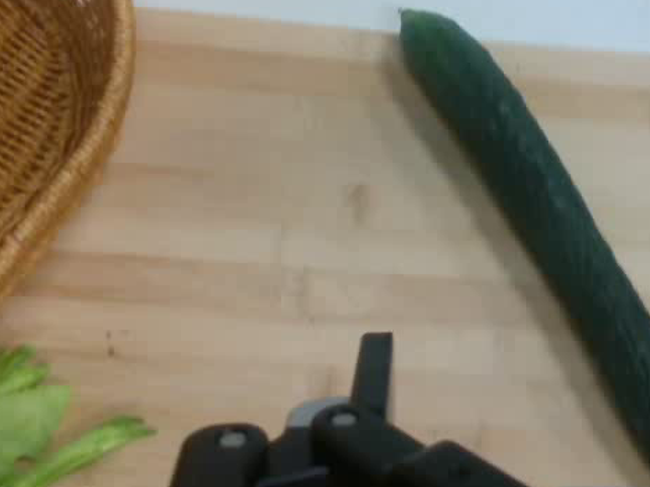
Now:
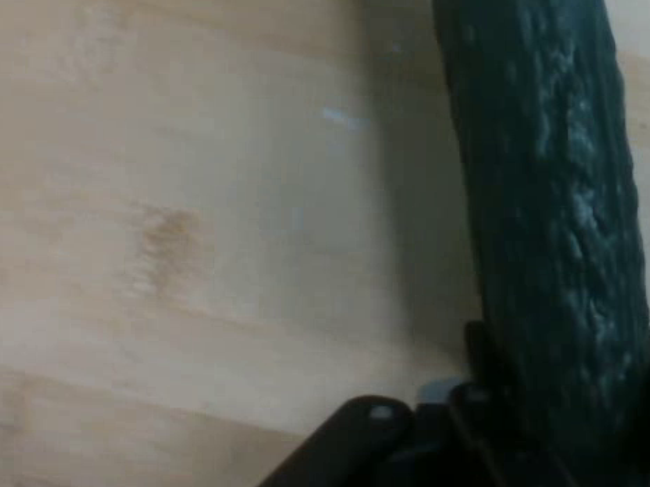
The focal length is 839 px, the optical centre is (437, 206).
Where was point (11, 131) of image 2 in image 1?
[275, 157]
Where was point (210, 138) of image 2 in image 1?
[367, 146]
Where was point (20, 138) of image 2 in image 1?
[280, 159]
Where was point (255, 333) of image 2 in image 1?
[405, 231]
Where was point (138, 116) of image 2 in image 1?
[332, 141]
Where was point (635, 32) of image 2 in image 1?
[555, 69]
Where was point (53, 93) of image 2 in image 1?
[291, 137]
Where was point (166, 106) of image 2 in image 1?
[344, 135]
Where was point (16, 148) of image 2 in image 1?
[279, 164]
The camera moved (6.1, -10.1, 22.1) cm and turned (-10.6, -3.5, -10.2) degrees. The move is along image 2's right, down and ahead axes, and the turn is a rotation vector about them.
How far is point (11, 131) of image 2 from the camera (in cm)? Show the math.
In image 1: (275, 157)
Lens distortion: small
With the camera's turn undone = (275, 157) rotated by (10.6, 3.5, 10.2) degrees = (349, -25)
Parallax in x = 349 - 11 = 338 px
Pixels from centre = 349 - 437 = -88 px
Depth = (focal length * move right - pixels from centre * move ahead) / parallax = (839 * 6.1 - (-88) * 22.1) / 338 = (5117.9 - (-1944.8)) / 338 = 7062.7 / 338 = 20.9 cm
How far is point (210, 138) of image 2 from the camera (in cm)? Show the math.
In image 1: (367, 146)
Lens distortion: small
With the camera's turn undone = (367, 146) rotated by (10.6, 3.5, 10.2) degrees = (443, -20)
Parallax in x = 443 - 210 = 233 px
Pixels from centre = 443 - 437 = 6 px
Depth = (focal length * move right - pixels from centre * move ahead) / parallax = (839 * 6.1 - 6 * 22.1) / 233 = (5117.9 - 132.6) / 233 = 4985.3 / 233 = 21.4 cm
